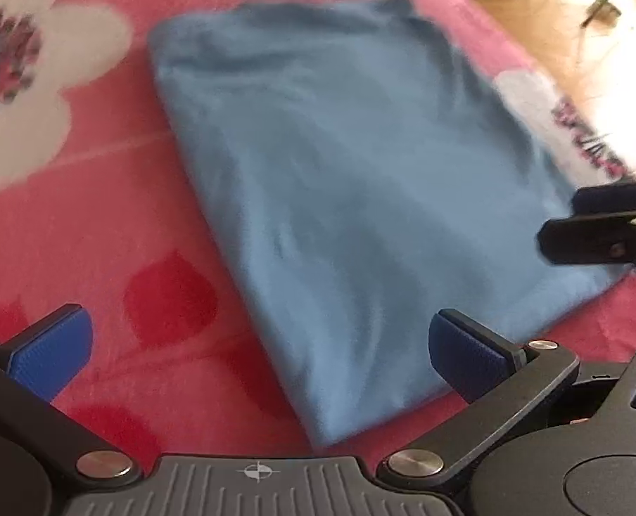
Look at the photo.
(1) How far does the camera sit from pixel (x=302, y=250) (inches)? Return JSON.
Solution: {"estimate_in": 10.6}
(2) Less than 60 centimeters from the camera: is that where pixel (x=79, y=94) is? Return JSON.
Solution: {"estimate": true}
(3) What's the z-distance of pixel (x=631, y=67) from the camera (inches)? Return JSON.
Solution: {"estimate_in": 63.3}
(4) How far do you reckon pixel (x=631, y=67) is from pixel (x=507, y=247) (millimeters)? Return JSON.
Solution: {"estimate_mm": 1817}
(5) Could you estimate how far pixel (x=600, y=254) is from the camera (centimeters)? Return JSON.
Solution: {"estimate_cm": 17.3}
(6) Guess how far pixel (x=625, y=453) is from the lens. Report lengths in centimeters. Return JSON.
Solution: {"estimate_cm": 6.4}
